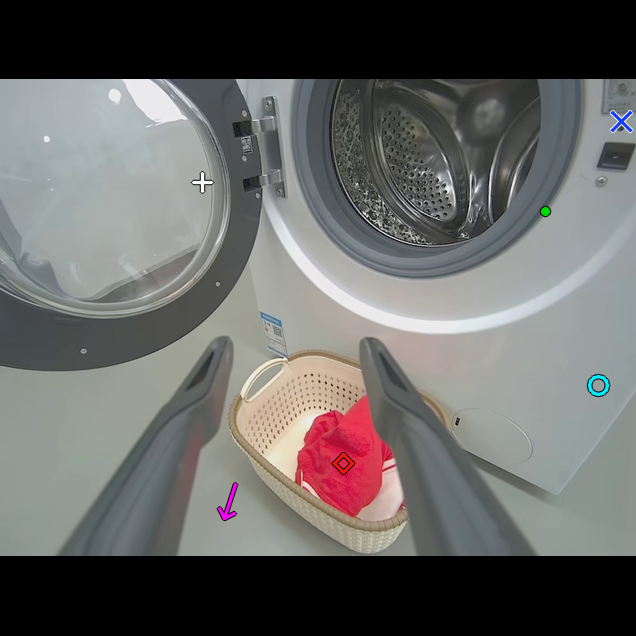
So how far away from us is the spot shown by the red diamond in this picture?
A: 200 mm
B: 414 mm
B
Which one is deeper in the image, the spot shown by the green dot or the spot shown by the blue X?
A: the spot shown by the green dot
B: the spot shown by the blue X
A
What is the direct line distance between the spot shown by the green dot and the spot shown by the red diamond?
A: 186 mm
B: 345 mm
B
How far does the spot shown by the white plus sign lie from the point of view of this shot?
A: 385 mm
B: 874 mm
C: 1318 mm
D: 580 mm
A
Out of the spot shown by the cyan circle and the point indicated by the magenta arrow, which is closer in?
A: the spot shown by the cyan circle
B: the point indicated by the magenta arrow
A
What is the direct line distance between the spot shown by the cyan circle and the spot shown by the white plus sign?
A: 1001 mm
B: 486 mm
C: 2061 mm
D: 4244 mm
B
